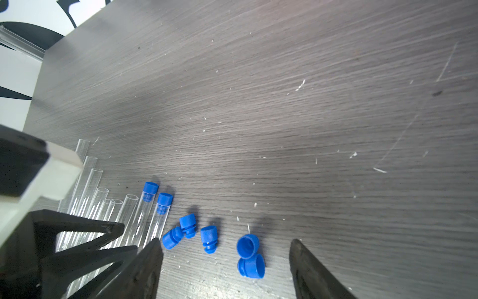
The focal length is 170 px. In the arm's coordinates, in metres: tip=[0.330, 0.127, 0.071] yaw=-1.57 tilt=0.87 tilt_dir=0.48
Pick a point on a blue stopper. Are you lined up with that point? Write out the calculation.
Blue stopper: pixel (209, 231)
Where the gripper would land if lowered vertically: (264, 231)
Error right in the image ≈ -0.049 m
Error up in the image ≈ -0.001 m
Image right, in the arm's axes = (cos(yaw), sin(yaw)) = (cos(-1.57), sin(-1.57)) = (0.001, -1.000)
Image up, in the arm's axes = (-sin(yaw), cos(yaw)) = (1.000, 0.001)
Move = error right × image right + error up × image up = -0.049 × (0.001, -1.000) + (-0.001) × (1.000, 0.001) = (-0.001, 0.049) m
New position = tip + move = (0.330, 0.127) + (-0.001, 0.049) = (0.329, 0.176) m
Length of the move = √((-0.001)² + 0.049²) = 0.049 m
Lined up (within 0.02 m)? 0.049 ≥ 0.02, so no
